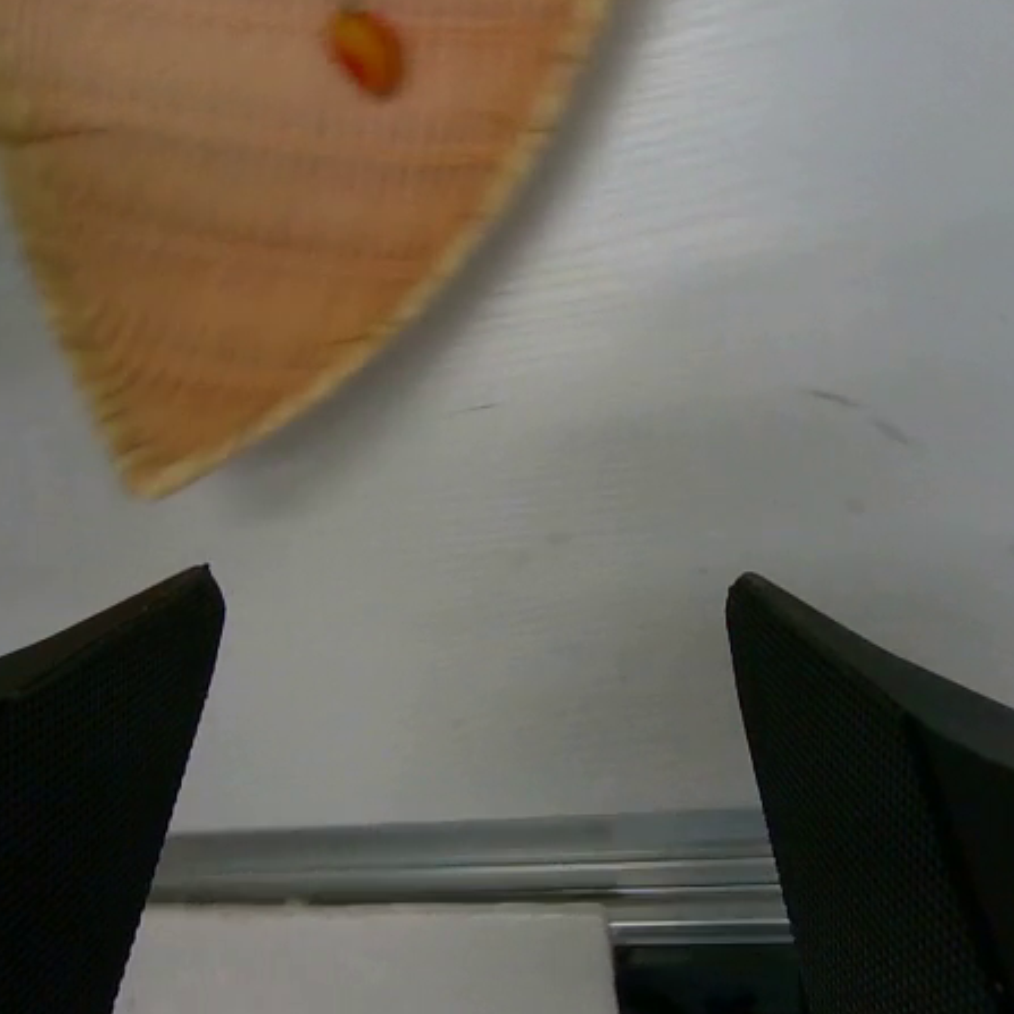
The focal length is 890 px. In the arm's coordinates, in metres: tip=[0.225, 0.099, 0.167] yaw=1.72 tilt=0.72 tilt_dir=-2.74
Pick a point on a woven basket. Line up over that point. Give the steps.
Woven basket: at (239, 221)
Where the gripper would land: (588, 453)
Offset right in the image ≈ -0.112 m
Offset up in the image ≈ 0.075 m
Image right, in the arm's axes = (cos(yaw), sin(yaw)) = (cos(1.72), sin(1.72)) = (-0.149, 0.989)
Image up, in the arm's axes = (-sin(yaw), cos(yaw)) = (-0.989, -0.149)
Move = offset right * image right + offset up * image up = -0.112 * (-0.149, 0.989) + 0.075 * (-0.989, -0.149) = (-0.057, -0.122) m
Goal = tip + move = (0.225, 0.099) + (-0.057, -0.122) = (0.168, -0.023) m
Length of the move = sqrt((-0.057)^2 + (-0.122)^2) = 0.135 m
Lined up before moving (within 0.02 m)? 0.135 >= 0.02, so no
